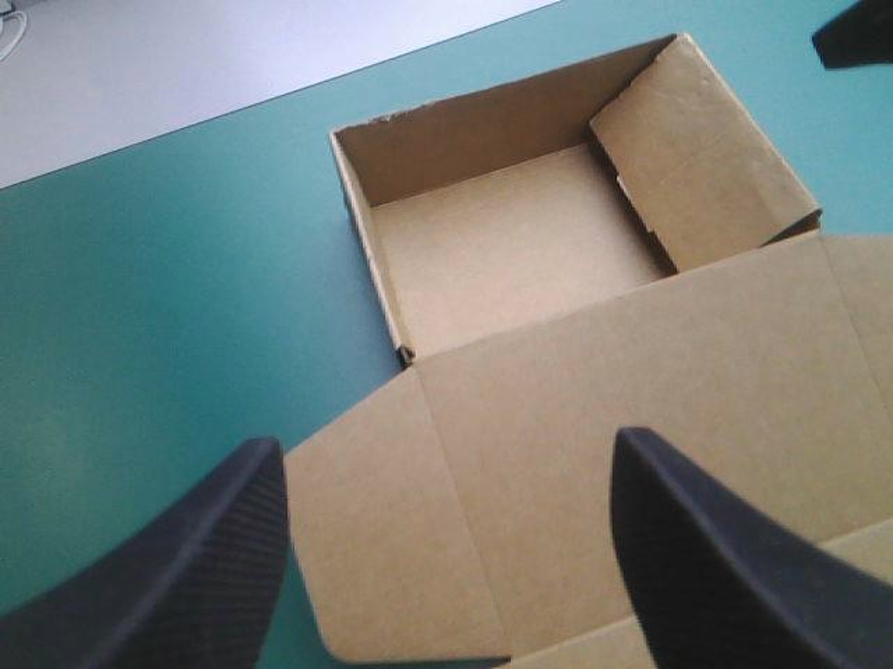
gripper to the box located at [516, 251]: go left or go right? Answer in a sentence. The box located at [516, 251] is positioned to the gripper's right.
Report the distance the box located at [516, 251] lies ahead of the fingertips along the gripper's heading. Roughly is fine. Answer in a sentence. Moving straight along its axis, the tool tip reaches the level of the box located at [516, 251] after 0.39 m.
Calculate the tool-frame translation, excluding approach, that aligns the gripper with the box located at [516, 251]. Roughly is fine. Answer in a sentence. Aligning the claw with the box located at [516, 251] in gripper coordinates takes 0.06 m to the right and 0.08 m down.
